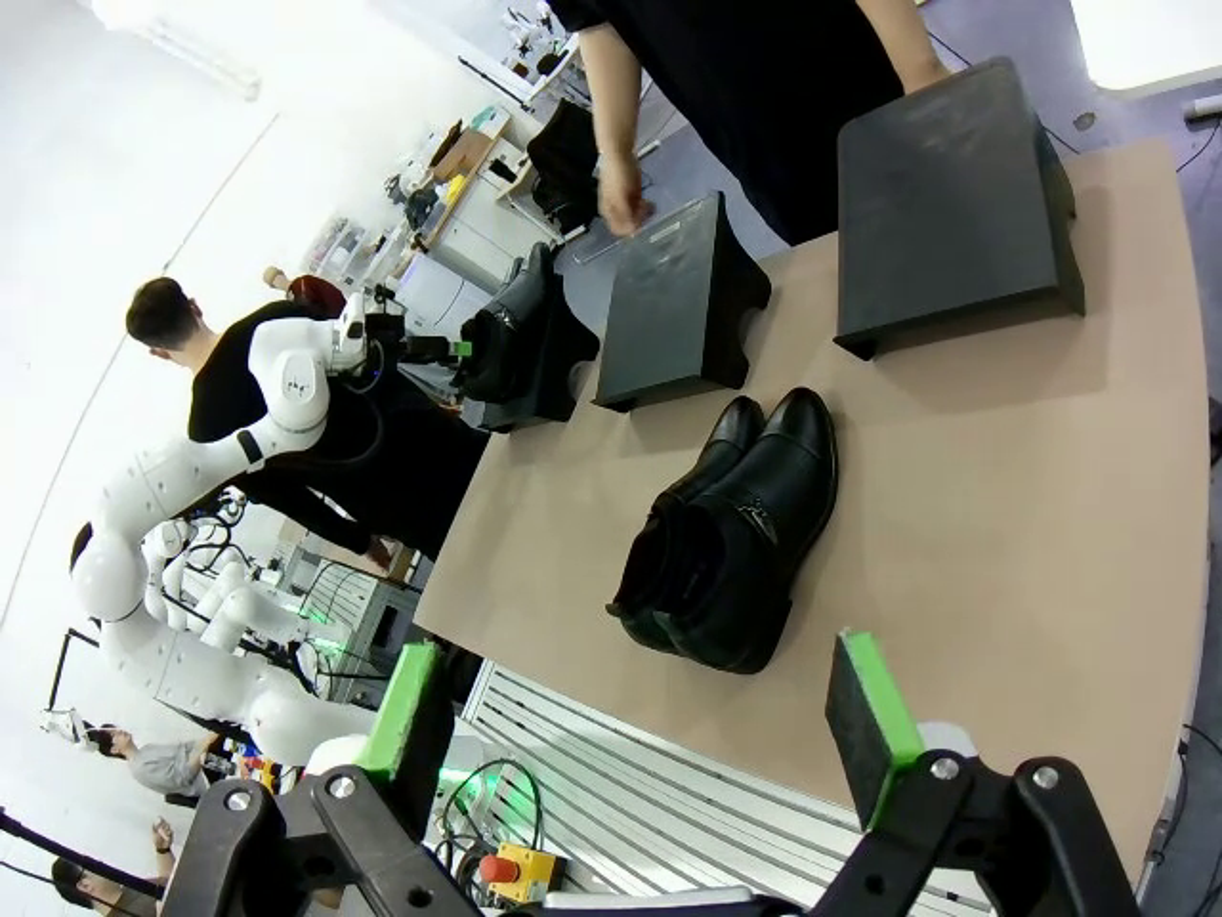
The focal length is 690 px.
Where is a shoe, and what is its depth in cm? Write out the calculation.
Location: (753, 524)
Edges: (691, 500), (808, 548)
Apparent size = √((808 − 691)² + (548 − 500)²) = 126 px
True size ≈ 10.9 cm
Distance from the camera = focal length × true size / apparent size = 690 × 10.9 / 126 = 59.7 cm
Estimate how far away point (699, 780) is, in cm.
72.8
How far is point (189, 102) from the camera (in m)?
3.995
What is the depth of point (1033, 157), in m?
0.436
